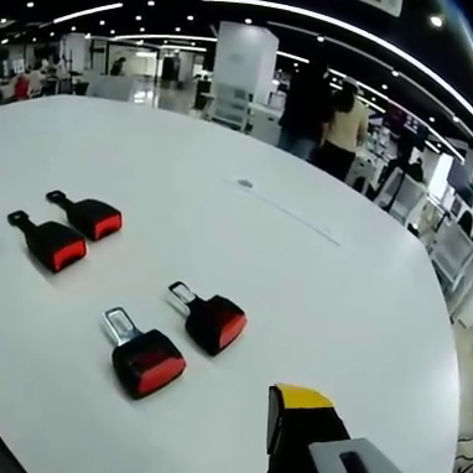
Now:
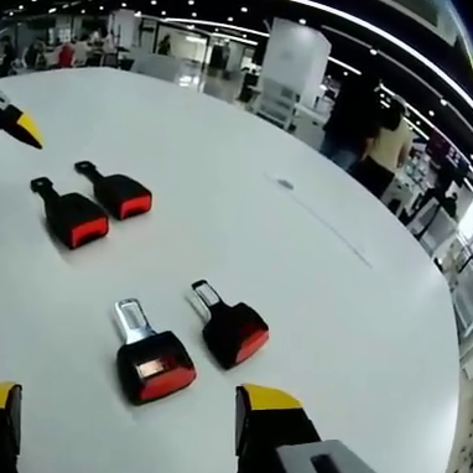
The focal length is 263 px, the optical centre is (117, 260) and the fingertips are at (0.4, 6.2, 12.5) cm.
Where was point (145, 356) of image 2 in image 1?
[137, 355]
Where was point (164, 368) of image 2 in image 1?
[156, 363]
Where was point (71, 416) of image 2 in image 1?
[78, 418]
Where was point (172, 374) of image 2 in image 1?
[164, 367]
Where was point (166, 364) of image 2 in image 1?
[158, 359]
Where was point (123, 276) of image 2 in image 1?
[106, 289]
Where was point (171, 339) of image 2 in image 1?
[158, 337]
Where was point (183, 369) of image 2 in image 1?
[174, 361]
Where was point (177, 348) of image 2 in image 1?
[165, 343]
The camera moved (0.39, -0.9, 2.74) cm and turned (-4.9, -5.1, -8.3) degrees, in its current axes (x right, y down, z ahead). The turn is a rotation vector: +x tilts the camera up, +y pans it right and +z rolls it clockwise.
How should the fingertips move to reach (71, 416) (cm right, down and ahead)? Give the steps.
Same point in image 1: (78, 418)
Lens distortion: noticeable, but triangulation still works here
Without the rotation = (78, 418) rotated by (4.9, 5.1, 8.3) degrees = (83, 382)
Shift in y = 382 − 416 = -34 px
Pixels from centre = 382 − 260 = 122 px
Depth = (focal length × move down − pixels from centre × move ahead) / shift = (263 × (-0.9) − 122 × 2.74) / (-34) = (-236.7 − 334.28) / (-34) = -570.98 / (-34) = 16.8 cm
Right of the camera ≈ -3.5 cm
Down from the camera ≈ 11.5 cm
Offset = (right, down, depth) − fingertips = (-3.5, 11.5, 16.8) − (0.4, 6.2, 12.5) = (-3.9, 5.3, 4.3) cm
Would closing now pinch that exact spot? no
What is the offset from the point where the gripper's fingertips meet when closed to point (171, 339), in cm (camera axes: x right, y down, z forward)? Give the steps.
Same point in image 1: (158, 337)
Lens distortion: too large to triangulate
Estimated depth ≈ 19.4 cm
Right of the camera ≈ 4.1 cm
Down from the camera ≈ 6.1 cm
Offset = (right, down, depth) − fingertips = (4.1, 6.1, 19.4) − (0.4, 6.2, 12.5) = (3.7, -0.1, 6.9) cm
Would closing now pinch that exact spot? no
